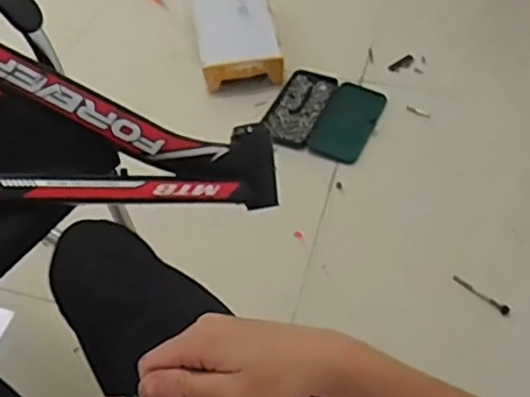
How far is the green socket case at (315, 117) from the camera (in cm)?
158.2
